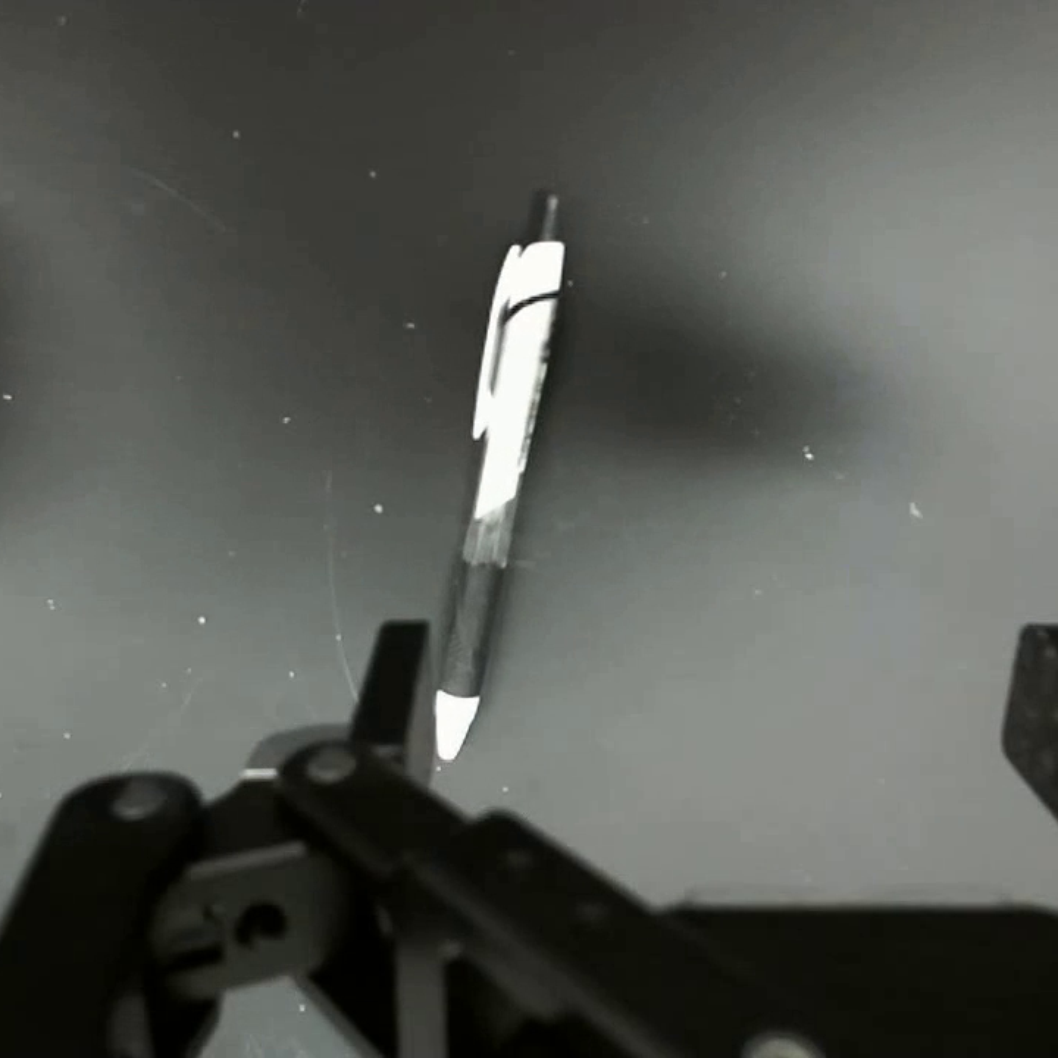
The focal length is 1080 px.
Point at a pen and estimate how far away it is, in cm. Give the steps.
Position in the image: (523, 306)
Endpoints: (442, 759), (543, 196)
Size in pixels = sqrt((543 - 442)^2 + (759 - 196)^2) = 572 px
Physical size: about 14.2 cm
Distance = focal length * physical size / size in pixels = 1080 * 14.2 / 572 = 26.8 cm
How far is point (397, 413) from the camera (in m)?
0.261
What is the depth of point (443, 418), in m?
0.261
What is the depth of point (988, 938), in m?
0.092
